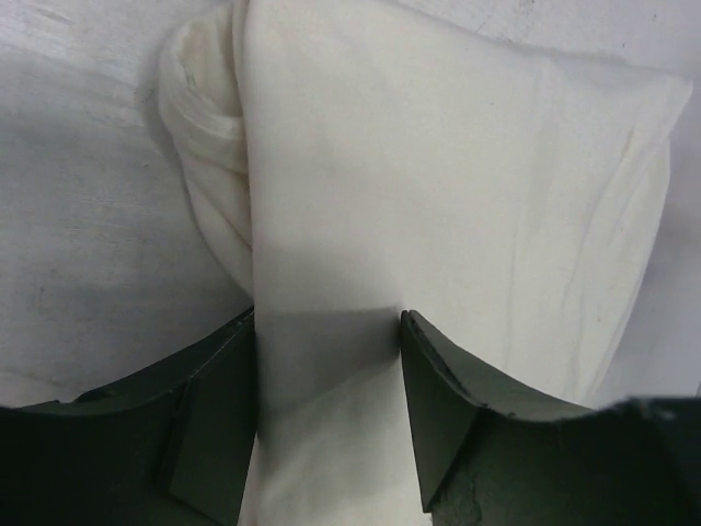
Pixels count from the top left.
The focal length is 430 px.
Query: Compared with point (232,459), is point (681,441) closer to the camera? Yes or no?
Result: yes
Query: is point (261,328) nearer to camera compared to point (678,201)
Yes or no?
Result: yes
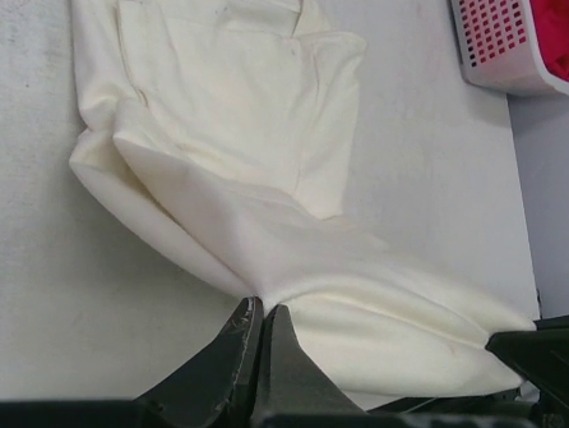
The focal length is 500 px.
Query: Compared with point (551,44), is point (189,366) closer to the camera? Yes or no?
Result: yes
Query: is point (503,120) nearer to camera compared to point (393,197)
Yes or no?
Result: no
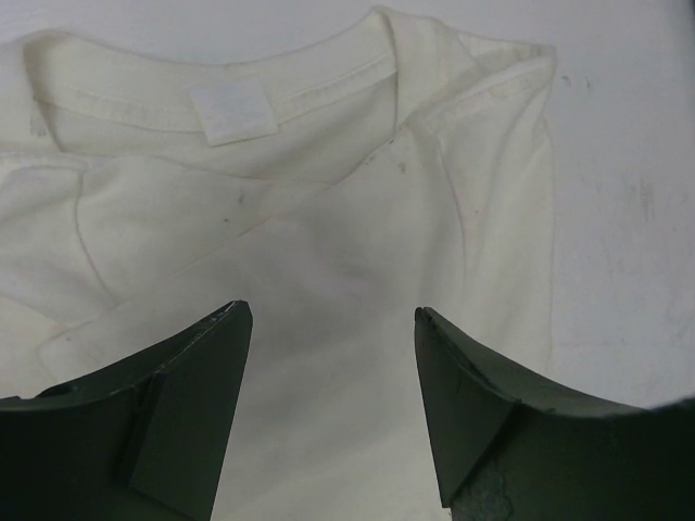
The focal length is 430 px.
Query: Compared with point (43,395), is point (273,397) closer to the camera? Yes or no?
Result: no
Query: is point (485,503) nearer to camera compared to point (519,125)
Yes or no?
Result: yes
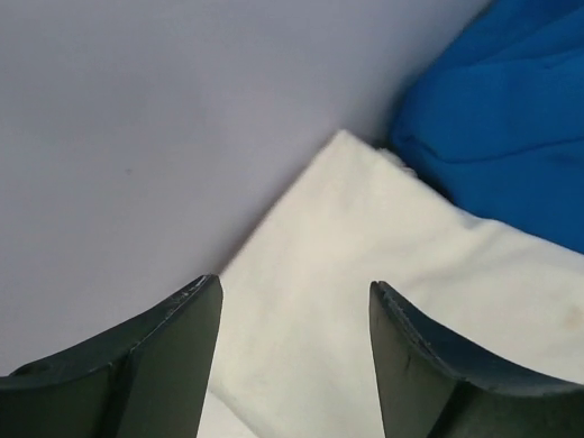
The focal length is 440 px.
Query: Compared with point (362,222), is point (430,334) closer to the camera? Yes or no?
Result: yes
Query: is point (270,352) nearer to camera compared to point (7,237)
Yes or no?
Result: no
